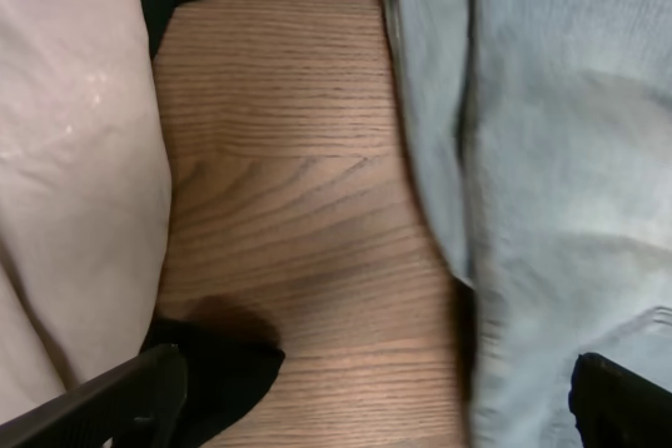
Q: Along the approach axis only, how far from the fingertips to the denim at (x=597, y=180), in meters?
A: 0.185 m
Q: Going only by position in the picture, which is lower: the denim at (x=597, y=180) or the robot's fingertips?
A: the robot's fingertips
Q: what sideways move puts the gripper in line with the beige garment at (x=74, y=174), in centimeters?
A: left: 14.5 cm
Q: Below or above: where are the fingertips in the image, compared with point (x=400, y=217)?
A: below
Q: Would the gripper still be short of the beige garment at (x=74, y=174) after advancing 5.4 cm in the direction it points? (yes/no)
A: yes
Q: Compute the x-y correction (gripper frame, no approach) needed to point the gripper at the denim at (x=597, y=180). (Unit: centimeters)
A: right: 14.5 cm and down: 2.1 cm
